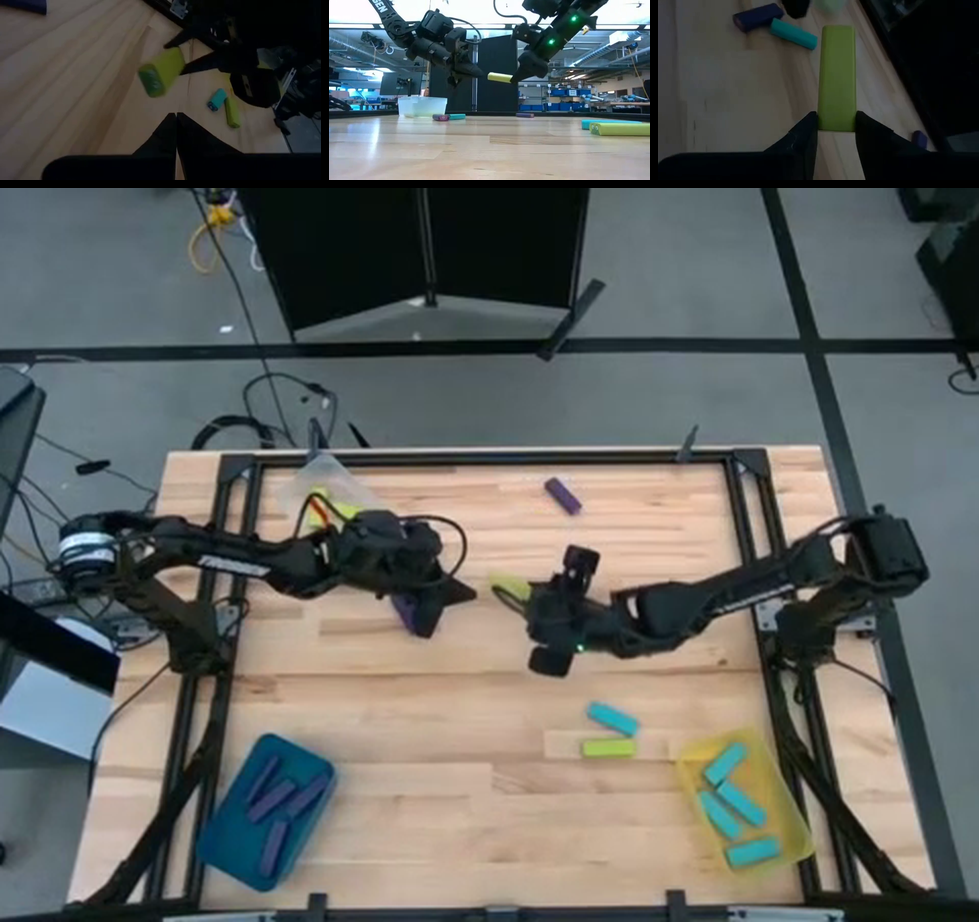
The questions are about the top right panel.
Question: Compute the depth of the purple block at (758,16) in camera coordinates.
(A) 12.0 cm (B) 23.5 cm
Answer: B

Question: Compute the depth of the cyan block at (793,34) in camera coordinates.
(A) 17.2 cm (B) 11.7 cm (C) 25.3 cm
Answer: C

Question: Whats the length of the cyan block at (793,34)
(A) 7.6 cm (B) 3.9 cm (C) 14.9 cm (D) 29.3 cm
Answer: A

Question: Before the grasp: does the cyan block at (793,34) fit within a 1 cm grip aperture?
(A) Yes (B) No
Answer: B

